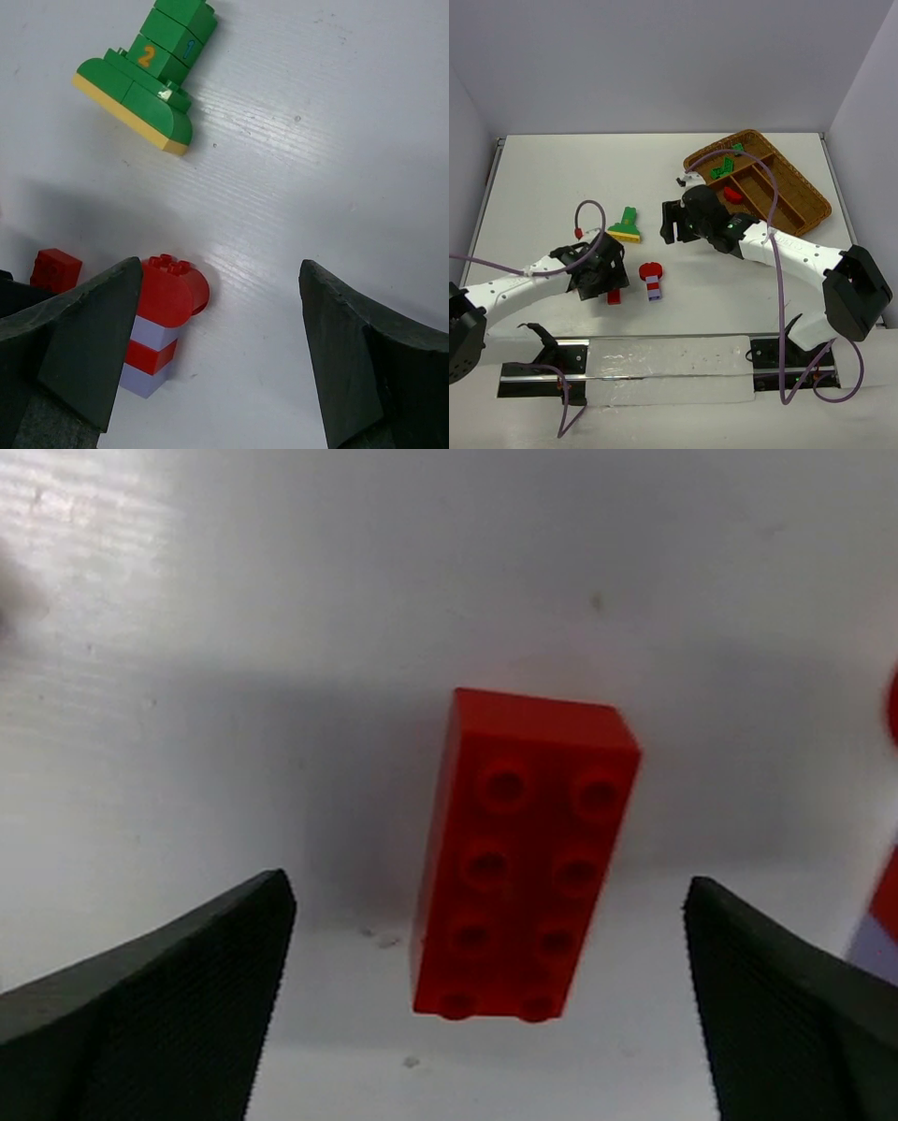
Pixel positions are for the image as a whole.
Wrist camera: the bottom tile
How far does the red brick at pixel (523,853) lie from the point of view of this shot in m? 0.141 m
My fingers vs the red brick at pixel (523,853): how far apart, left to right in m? 0.007 m to the right
